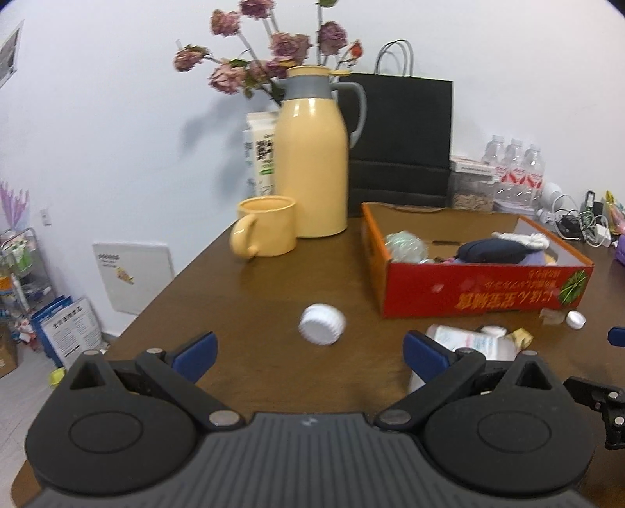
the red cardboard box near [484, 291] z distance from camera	29 cm
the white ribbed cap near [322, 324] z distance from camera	26 cm
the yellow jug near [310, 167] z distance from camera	48 cm
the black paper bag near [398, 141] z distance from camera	57 cm
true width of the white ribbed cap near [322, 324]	4 cm
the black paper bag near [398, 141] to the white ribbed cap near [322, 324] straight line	48 cm
